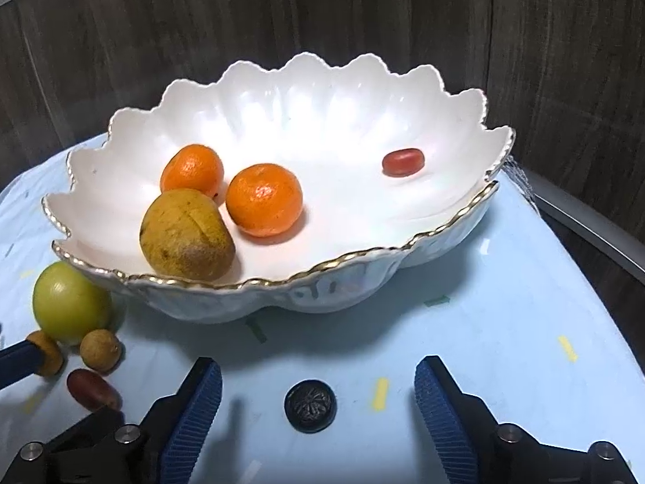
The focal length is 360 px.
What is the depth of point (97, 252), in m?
0.164
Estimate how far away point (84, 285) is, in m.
0.160
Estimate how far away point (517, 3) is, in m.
0.234
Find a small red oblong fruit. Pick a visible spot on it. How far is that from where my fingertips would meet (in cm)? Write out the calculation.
Where the fingertips would meet: pixel (320, 364), depth ≈ 12.9 cm
Small red oblong fruit: pixel (403, 162), depth ≈ 23.5 cm
Ahead = object depth - fingertip depth = 23.5 - 12.9 = 10.6 cm
Right of the fingertips ≈ 5.9 cm
Down from the fingertips ≈ -10.8 cm
Straight-line distance = √(ahead² + right² + down²) = √(10.6² + 5.9² + (-10.8)²) = 16.2 cm
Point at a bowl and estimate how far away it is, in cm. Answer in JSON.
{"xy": [319, 120], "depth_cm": 30.1}
